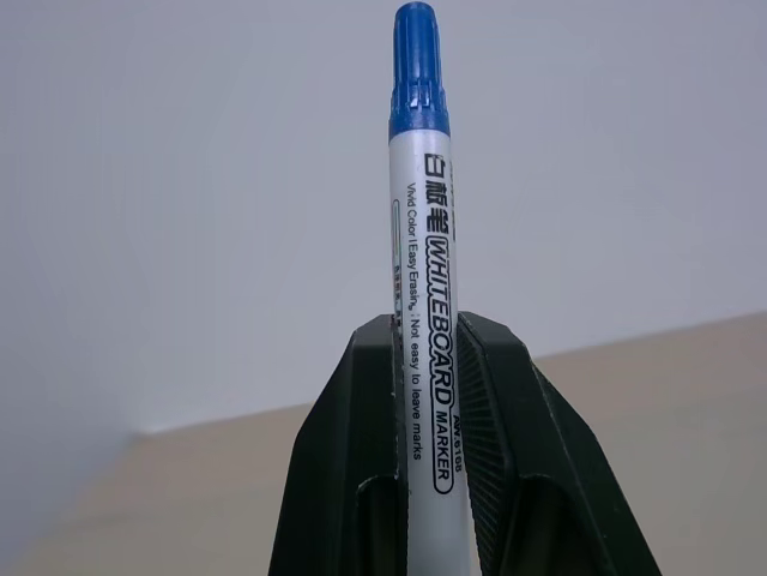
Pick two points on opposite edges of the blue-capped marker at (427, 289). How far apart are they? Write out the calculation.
True size ≈ 1.2 cm
Edge pixels: (395, 291), (455, 288)
Size in the image = sqrt((455 - 395)^2 + (291 - 288)^2) = 60 px
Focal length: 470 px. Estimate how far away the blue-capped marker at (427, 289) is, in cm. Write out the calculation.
Distance from the camera = focal length * true size / size in the image = 470 * 1.2 / 60 = 9.4 cm
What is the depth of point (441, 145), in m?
0.10
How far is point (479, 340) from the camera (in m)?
0.08
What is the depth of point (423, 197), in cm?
9.8
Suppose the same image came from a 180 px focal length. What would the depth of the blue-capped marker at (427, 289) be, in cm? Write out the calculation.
Distance from the camera = focal length * true size / size in the image = 180 * 1.2 / 60 = 3.6 cm
